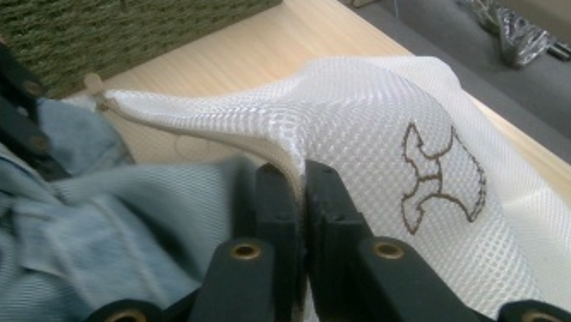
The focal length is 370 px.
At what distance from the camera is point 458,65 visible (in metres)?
1.63

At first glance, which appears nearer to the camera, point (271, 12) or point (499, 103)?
point (271, 12)

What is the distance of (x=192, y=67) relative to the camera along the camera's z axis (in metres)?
0.36

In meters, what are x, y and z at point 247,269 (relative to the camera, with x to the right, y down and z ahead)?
(-0.007, 0.019, 0.064)

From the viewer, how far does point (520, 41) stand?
5.535ft

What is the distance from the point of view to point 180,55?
367mm

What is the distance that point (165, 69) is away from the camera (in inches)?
13.85

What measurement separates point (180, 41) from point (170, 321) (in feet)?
1.17

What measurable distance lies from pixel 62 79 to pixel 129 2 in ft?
0.28

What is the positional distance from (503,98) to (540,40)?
0.41 metres

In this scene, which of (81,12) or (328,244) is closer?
(328,244)

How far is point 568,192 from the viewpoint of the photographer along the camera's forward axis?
15.01 inches

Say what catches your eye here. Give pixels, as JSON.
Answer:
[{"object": "mesh bag", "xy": [374, 120]}, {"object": "denim", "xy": [108, 223]}]

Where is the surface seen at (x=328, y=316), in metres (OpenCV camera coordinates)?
(0.009, 0.033, 0.078)

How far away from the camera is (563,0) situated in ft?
4.03

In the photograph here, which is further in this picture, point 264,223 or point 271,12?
point 271,12

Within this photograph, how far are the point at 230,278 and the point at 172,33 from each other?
1.115 ft

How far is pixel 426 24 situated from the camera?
175.9 centimetres
